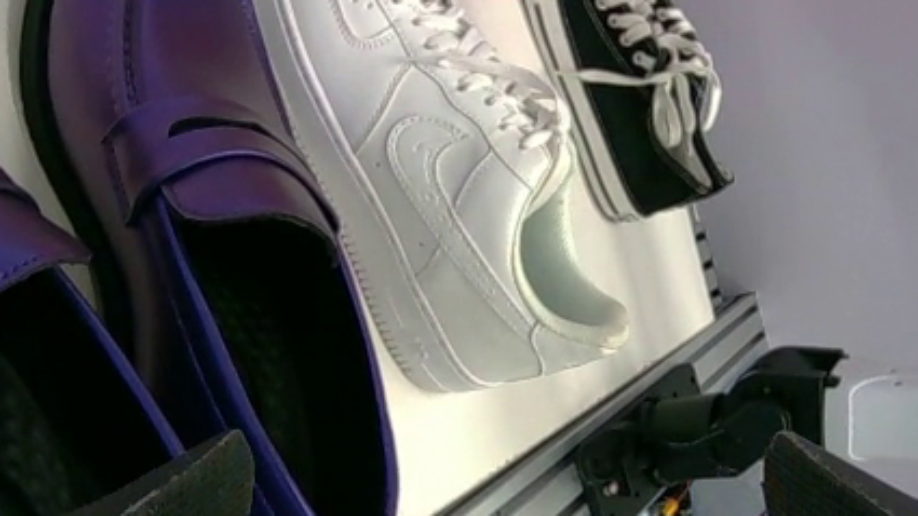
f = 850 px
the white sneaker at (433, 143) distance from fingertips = 10.6 in
